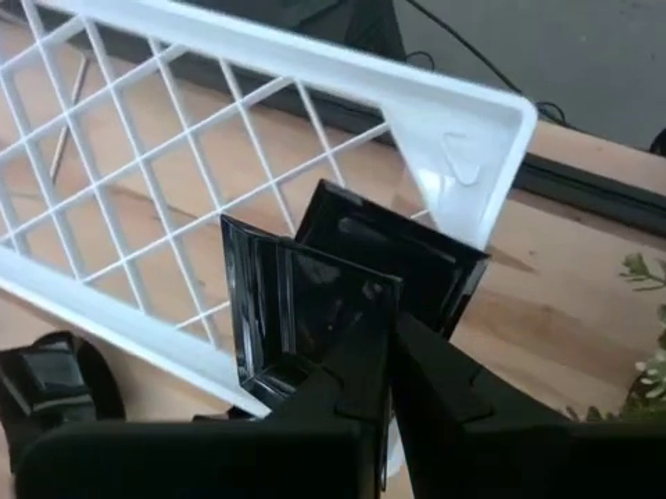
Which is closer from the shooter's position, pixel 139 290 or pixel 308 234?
pixel 308 234

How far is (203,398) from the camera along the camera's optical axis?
1.145ft

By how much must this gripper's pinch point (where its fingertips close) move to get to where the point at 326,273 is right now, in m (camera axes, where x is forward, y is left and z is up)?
(0.014, 0.015, 0.012)

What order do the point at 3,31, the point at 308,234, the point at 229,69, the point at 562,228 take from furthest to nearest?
the point at 3,31, the point at 562,228, the point at 229,69, the point at 308,234

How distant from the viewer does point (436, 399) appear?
0.068m

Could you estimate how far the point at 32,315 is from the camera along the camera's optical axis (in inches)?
15.31

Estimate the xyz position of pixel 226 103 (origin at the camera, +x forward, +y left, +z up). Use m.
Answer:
(0.343, 0.080, 0.110)

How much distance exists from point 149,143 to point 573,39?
1071mm

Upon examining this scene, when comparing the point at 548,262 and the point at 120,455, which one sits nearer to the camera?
the point at 120,455

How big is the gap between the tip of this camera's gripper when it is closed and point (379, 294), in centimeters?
1.2

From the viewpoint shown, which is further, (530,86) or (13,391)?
(530,86)

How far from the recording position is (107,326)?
199 mm

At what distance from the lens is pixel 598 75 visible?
1033mm

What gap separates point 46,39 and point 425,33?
3.520ft

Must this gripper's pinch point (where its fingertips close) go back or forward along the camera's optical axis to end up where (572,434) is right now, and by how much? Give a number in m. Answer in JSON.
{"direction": "back", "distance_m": 0.074}

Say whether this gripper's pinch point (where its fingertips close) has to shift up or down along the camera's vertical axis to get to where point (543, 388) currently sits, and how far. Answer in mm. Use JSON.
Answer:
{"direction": "down", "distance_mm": 73}

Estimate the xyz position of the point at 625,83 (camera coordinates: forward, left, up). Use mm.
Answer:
(1020, -674, 383)

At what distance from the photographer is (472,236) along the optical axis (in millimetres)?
160

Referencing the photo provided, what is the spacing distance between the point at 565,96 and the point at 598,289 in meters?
0.942

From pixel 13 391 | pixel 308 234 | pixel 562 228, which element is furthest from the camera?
pixel 13 391

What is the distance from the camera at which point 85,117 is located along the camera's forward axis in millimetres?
374

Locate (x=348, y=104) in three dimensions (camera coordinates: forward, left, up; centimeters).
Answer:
(29.9, -1.1, 9.6)

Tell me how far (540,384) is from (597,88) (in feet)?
3.273

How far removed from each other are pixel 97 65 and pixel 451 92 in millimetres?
331

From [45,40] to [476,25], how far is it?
3.642 feet

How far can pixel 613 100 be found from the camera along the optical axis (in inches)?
40.39

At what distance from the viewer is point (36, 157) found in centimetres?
21.1
